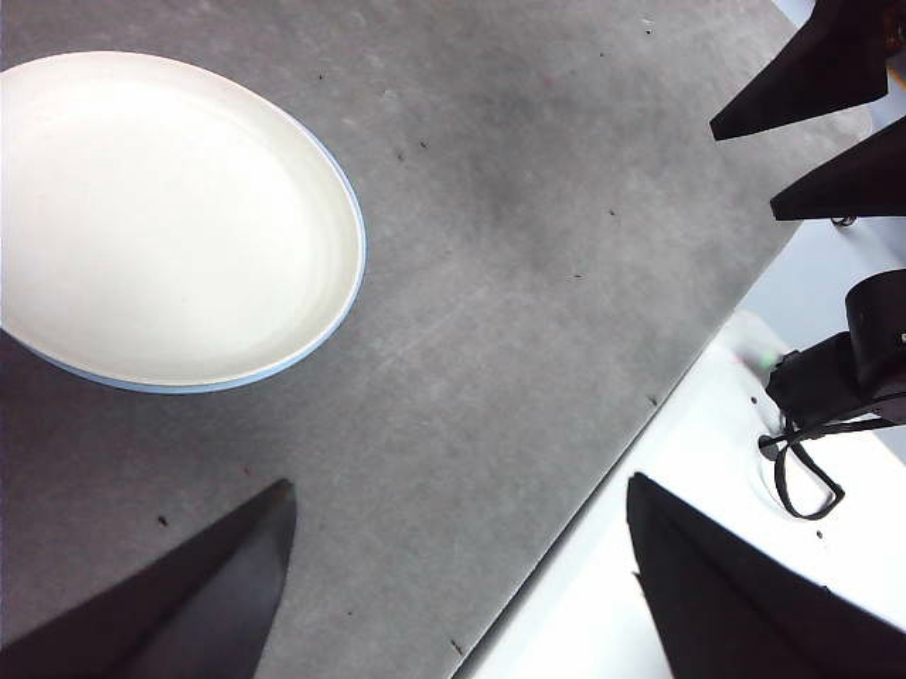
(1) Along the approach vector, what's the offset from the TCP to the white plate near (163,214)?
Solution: 21.1 centimetres more.
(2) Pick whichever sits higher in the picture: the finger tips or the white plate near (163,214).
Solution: The white plate near (163,214) is higher in the picture.
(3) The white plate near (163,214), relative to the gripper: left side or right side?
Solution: Left!
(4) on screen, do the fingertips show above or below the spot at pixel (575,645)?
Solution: The fingertips appear above the spot at pixel (575,645) in the picture.
